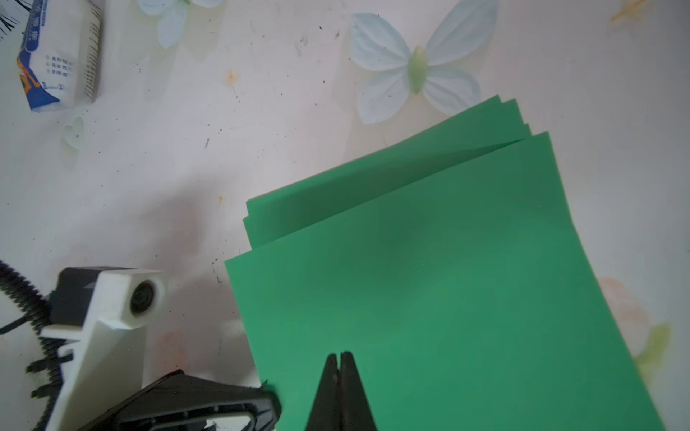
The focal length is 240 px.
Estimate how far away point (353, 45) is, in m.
0.196
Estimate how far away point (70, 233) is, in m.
0.274
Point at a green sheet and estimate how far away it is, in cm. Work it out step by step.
Location: (444, 280)
Endpoints: (282, 406), (596, 282)
Span in pixels = √((596 - 282)² + (406 - 282)²) = 338 px
Physical span ≈ 20.2 cm
Depth = focal length × physical span / span in pixels = 240 × 20.2 / 338 = 14.3 cm
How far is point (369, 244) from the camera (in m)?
0.148
